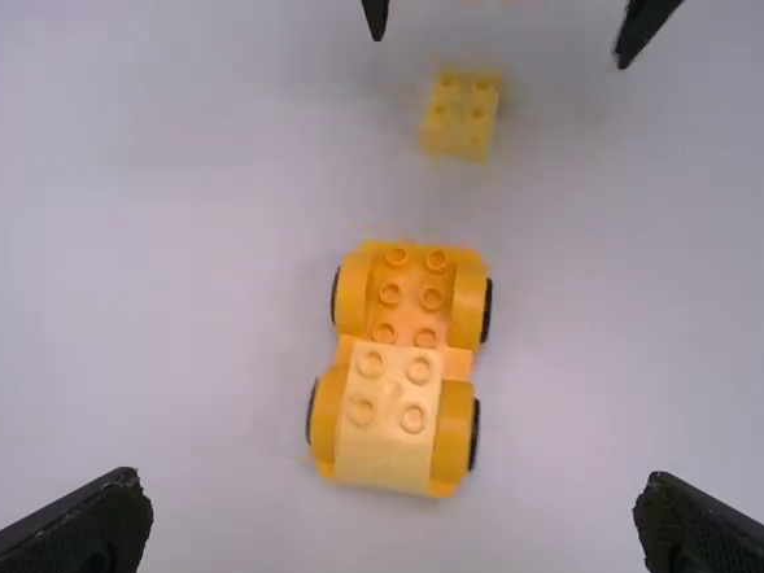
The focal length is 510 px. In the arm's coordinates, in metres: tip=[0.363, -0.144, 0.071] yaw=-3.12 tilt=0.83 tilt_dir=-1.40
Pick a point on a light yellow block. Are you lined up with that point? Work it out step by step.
Light yellow block: pixel (387, 424)
Going straight down, the gripper lands at: (429, 503)
Gap right in the picture ≈ -0.011 m
Gap up in the picture ≈ 0.024 m
Picture right, in the arm's axes = (cos(yaw), sin(yaw)) = (cos(-3.12), sin(-3.12)) = (-1.000, -0.022)
Picture up, in the arm's axes = (-sin(yaw), cos(yaw)) = (0.022, -1.000)
Move = gap right × picture right + gap up × picture up = -0.011 × (-1.000, -0.022) + 0.024 × (0.022, -1.000) = (0.012, -0.024) m
New position = tip + move = (0.363, -0.144) + (0.012, -0.024) = (0.375, -0.168) m
Distance to move = √(0.012² + (-0.024)²) = 0.027 m
Lined up (within 0.02 m)? 0.027 ≥ 0.02, so no
